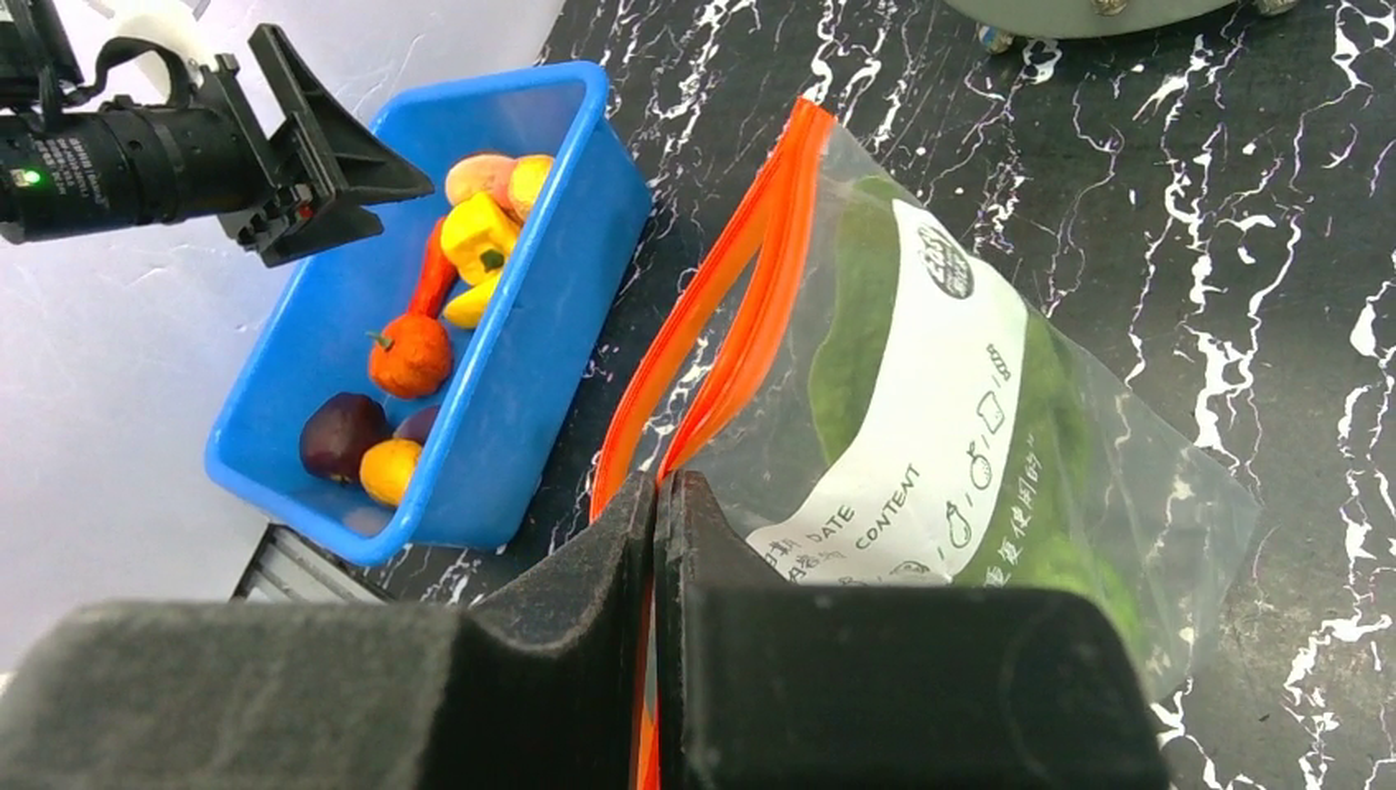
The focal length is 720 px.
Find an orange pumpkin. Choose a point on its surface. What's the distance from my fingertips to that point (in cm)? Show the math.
Where the fingertips would meet: at (659, 484), depth ≈ 14.9 cm
Orange pumpkin: at (409, 361), depth ≈ 63.9 cm
Forward = object depth − fingertip depth = 63.9 − 14.9 = 49.0 cm
Right of the fingertips ≈ -25.2 cm
Down from the fingertips ≈ -5.4 cm
Distance = √(forward² + right² + down²) = √(49.0² + (-25.2)² + (-5.4)²) = 55.4 cm
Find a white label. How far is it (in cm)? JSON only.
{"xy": [889, 522], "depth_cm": 16.8}
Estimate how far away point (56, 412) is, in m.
0.576
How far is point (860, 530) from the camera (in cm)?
16.5
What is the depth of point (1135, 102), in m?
0.433
